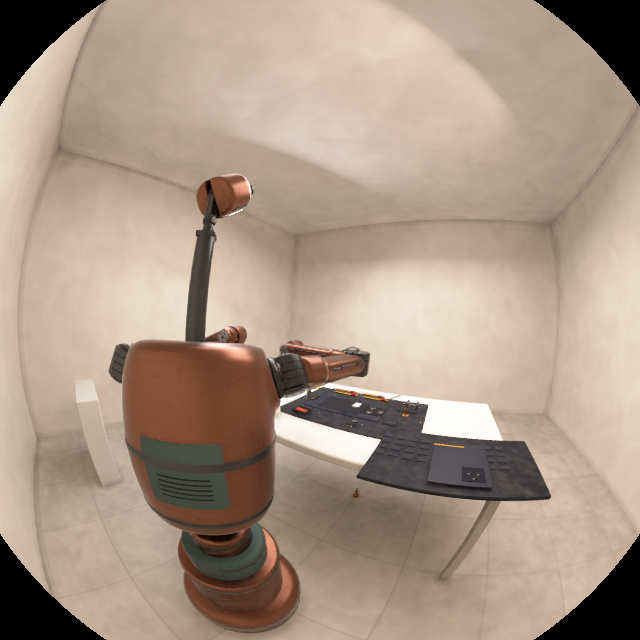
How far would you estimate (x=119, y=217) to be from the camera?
1.657m

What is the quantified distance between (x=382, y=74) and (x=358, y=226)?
114.52 inches

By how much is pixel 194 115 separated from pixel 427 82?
1.770m

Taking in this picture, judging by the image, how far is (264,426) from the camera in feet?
1.494

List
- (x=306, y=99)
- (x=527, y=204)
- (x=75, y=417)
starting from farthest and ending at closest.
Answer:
1. (x=527, y=204)
2. (x=75, y=417)
3. (x=306, y=99)

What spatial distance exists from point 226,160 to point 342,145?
120.4 cm

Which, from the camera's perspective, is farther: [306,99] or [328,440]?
[306,99]

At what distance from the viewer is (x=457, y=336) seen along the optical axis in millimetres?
2956

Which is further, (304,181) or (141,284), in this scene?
(304,181)

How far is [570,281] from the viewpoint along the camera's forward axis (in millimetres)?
1739

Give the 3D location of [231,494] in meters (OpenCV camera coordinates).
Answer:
(-0.181, 0.357, 0.356)

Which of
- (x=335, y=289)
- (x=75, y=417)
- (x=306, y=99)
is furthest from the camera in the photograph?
(x=335, y=289)

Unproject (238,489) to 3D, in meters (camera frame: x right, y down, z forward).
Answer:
(-0.168, 0.349, 0.368)

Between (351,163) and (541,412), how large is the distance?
4268 millimetres

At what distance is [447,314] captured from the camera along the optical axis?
3.037 m

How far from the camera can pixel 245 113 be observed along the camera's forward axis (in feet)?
4.141

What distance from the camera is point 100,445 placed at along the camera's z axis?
908 millimetres

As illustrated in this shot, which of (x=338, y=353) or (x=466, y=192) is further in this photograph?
(x=466, y=192)

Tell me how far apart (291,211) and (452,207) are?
2.384 m

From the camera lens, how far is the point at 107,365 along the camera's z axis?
5.500ft

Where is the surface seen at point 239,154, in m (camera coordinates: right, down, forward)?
(-0.810, -1.665, 1.823)

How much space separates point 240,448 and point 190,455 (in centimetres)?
10.1

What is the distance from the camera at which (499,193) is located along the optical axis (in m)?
1.918
